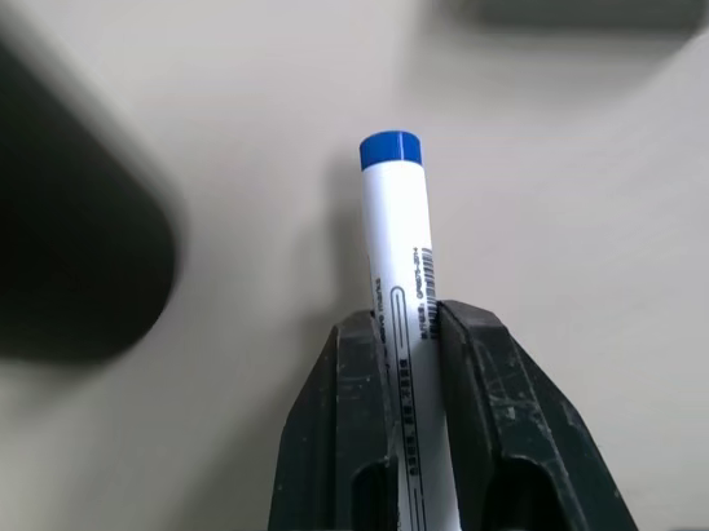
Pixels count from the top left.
Query: Is the blue-ended marker @ (401, 287) less than 14 centimeters from the camera?
Result: Yes
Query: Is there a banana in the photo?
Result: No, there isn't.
Query: Find the difference in distance from the camera, point (157, 357) versus point (299, 469). Roughly is fine.
Result: 6 centimeters
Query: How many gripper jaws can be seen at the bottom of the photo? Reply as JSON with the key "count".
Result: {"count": 2}
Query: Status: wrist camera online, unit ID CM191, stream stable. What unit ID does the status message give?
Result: The unit ID is CM191.
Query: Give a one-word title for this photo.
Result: Grip
Query: How far away does point (403, 385) sit from the point where this was shot? Roughly is fine.
Result: 9 centimeters
